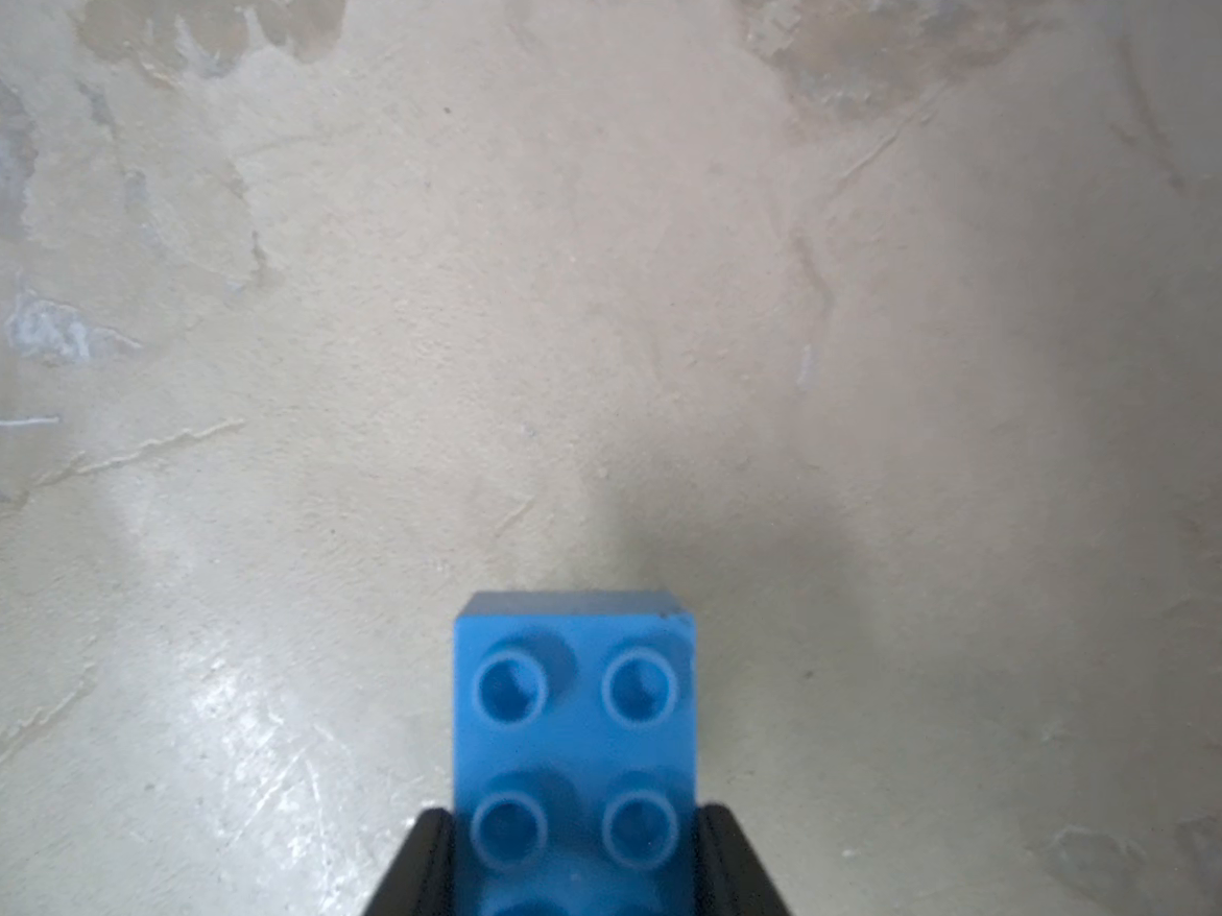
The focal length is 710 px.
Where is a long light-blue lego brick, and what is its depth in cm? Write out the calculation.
Pixel: (572, 744)
Opposite edges: (459, 841), (688, 841)
Size in pixels = 688 - 459 = 229 px
Actual size ≈ 2.8 cm
Depth = focal length * actual size / size in pixels = 710 * 2.8 / 229 = 8.7 cm
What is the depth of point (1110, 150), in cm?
15.4
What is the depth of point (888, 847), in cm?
14.8
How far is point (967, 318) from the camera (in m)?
0.152
